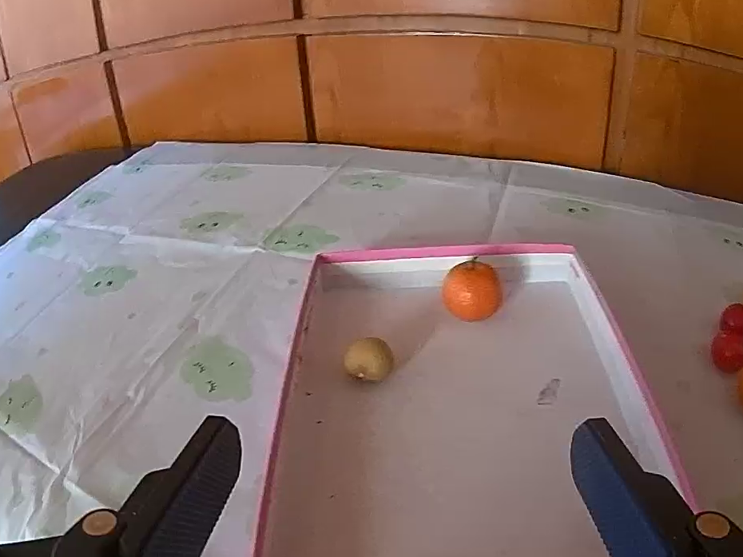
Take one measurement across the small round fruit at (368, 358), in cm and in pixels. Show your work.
Physical span ≈ 2.8 cm
Edges: (344, 355), (393, 362)
Span in the image = √((393 − 344)² + (362 − 355)²) = 49 px
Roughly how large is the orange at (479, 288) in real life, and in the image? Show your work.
Physical span ≈ 3.8 cm
Edges: (443, 301), (499, 282)
Span in the image = √((499 − 443)² + (301 − 282)²) = 59 px
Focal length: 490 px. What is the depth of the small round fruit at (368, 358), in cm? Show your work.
Depth = focal length × physical span / span in the image = 490 × 2.8 / 49 = 28.0 cm
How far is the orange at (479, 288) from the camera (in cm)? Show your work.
Depth = focal length × physical span / span in the image = 490 × 3.8 / 59 = 31.6 cm
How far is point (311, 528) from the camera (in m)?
0.207
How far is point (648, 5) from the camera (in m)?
0.405
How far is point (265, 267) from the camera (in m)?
0.384
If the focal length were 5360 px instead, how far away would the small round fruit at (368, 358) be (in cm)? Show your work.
Depth = focal length × physical span / span in the image = 5360 × 2.8 / 49 = 306.3 cm
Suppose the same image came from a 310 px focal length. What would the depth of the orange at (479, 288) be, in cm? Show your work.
Depth = focal length × physical span / span in the image = 310 × 3.8 / 59 = 20.0 cm
